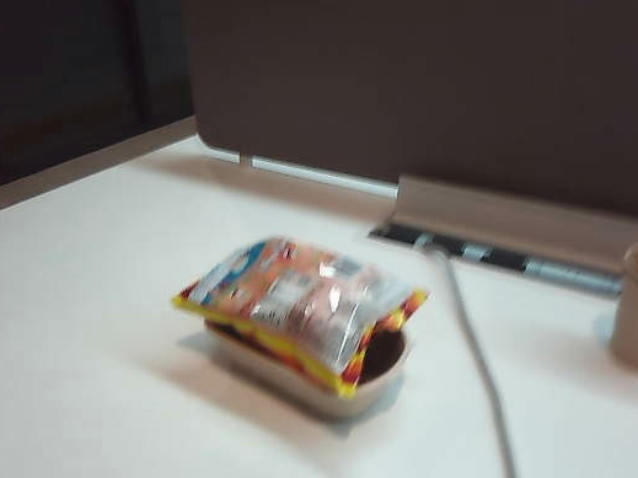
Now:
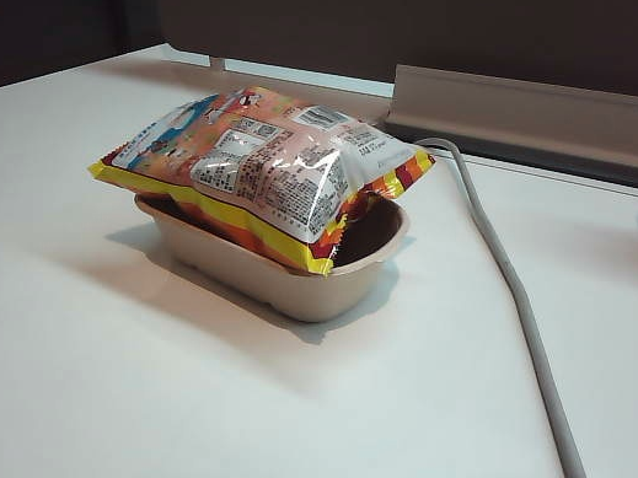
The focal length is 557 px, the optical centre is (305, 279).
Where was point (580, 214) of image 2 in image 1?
[547, 319]
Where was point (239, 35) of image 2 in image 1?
[265, 140]
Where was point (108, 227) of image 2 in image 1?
[175, 334]
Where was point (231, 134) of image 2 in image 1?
[279, 283]
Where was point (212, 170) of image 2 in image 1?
[266, 314]
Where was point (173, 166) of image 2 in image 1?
[237, 307]
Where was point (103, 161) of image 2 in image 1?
[181, 296]
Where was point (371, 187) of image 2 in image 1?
[382, 322]
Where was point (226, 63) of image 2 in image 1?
[253, 159]
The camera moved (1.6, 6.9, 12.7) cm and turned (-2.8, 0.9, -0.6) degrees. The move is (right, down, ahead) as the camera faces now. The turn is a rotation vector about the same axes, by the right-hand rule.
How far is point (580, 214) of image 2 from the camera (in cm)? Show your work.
Match in image 1: (547, 319)
Lens distortion: small
With the camera's turn undone = (547, 319) rotated by (2.8, -0.9, 0.6) degrees = (536, 294)
Parallax in y = 294 - 214 = 80 px
Pixels from centre = 294 - 279 = 15 px
Depth = (focal length * move down - pixels from centre * move ahead) / parallax = (557 * 6.9 - 15 * 12.7) / 80 = (3843.3 - 190.5) / 80 = 3652.8 / 80 = 45.7 cm
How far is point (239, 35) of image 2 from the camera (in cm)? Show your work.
Match in image 1: (265, 140)
Lens distortion: small
With the camera's turn undone = (265, 140) rotated by (2.8, -0.9, 0.6) degrees = (257, 110)
Parallax in y = 110 - 35 = 75 px
Pixels from centre = 110 - 279 = -169 px
Depth = (focal length * move down - pixels from centre * move ahead) / parallax = (557 * 6.9 - (-169) * 12.7) / 75 = (3843.3 - (-2146.3)) / 75 = 5989.6 / 75 = 79.9 cm
